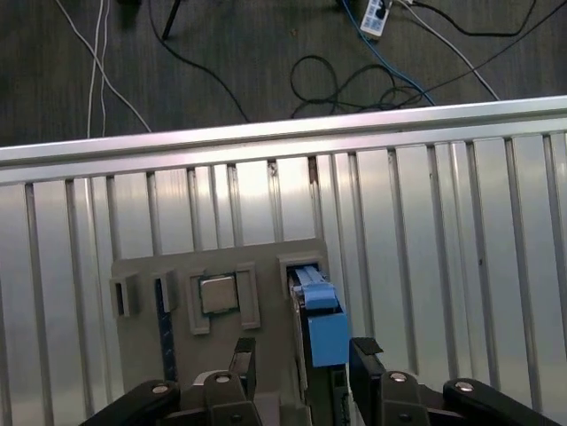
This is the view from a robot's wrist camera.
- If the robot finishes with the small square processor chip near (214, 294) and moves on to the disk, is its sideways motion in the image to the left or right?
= right
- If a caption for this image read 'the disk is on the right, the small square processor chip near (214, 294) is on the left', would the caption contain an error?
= no
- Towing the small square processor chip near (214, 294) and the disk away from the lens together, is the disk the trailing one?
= yes
